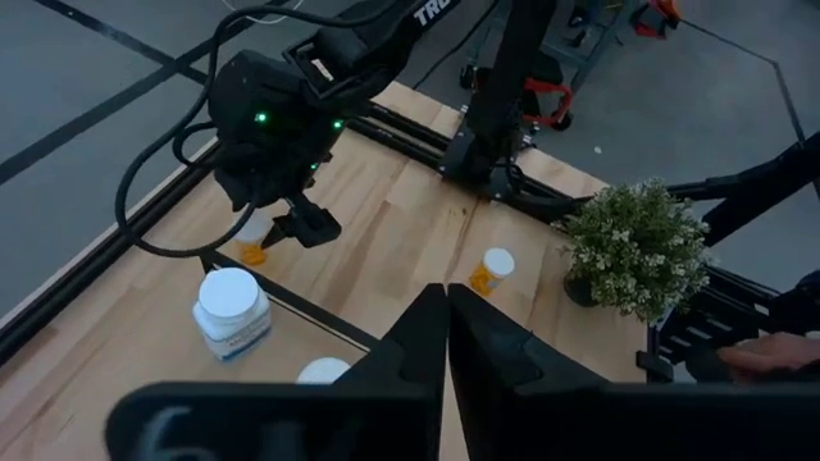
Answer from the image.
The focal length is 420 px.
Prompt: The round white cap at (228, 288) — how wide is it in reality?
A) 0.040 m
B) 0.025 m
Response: A

